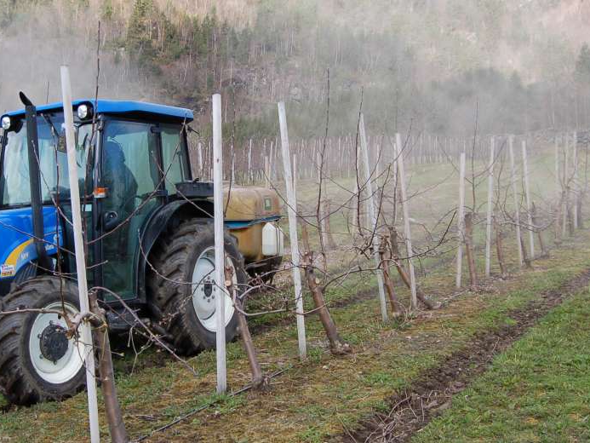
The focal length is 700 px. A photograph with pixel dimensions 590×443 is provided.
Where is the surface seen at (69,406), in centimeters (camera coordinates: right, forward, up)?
(-152, 460, -125)

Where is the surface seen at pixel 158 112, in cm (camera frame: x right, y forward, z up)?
(-117, 594, 94)

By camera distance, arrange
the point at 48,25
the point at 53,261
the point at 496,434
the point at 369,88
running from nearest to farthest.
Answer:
the point at 496,434
the point at 53,261
the point at 48,25
the point at 369,88

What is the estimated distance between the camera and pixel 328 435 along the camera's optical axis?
4.18m

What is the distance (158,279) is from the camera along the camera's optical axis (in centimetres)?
584

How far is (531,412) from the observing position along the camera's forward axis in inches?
184

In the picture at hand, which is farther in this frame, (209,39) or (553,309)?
(209,39)

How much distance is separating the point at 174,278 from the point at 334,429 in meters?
2.11

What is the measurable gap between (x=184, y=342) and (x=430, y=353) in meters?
2.09

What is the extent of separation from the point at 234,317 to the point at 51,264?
201 centimetres

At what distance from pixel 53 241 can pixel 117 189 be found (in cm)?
69

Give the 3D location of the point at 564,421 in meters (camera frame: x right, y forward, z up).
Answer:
(1.62, 4.51, -1.21)

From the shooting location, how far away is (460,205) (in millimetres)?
9076

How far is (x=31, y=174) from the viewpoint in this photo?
471 centimetres

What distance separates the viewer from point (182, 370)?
5668mm

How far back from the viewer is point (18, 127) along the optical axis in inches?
218

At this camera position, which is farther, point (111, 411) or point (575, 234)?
point (575, 234)

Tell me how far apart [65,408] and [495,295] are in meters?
6.18

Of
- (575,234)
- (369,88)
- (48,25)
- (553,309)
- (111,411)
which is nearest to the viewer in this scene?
(111,411)

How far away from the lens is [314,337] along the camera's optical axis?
694cm

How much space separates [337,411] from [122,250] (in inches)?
86.2

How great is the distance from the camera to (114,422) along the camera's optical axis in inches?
138

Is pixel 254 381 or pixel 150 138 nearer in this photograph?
pixel 254 381
